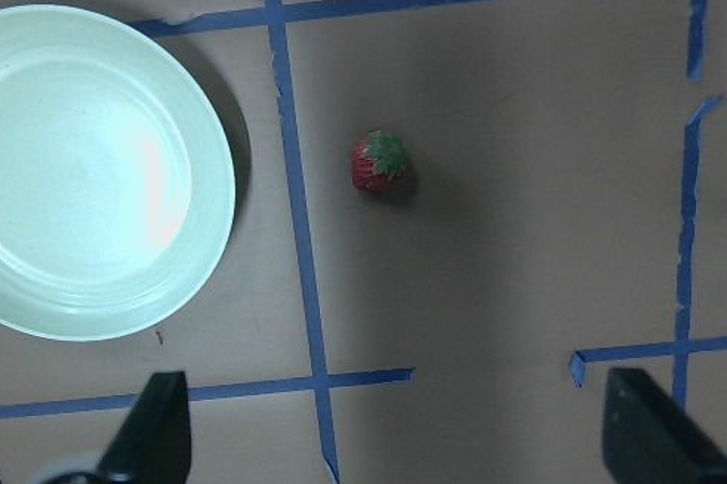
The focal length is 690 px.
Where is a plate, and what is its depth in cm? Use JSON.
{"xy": [61, 172], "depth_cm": 41.2}
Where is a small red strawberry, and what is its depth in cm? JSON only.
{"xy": [381, 157], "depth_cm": 38.5}
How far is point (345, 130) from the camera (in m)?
0.410
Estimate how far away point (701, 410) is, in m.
0.468
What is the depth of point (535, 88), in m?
0.402
